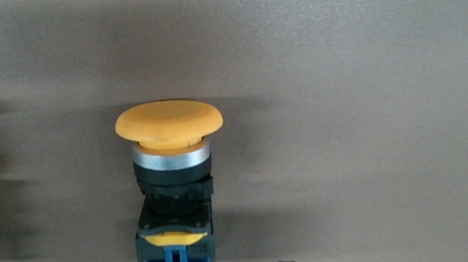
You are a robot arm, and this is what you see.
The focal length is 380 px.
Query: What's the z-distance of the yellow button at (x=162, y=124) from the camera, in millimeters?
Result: Its depth is about 134 mm.
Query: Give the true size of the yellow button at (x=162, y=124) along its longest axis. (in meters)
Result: It's about 0.039 m long.
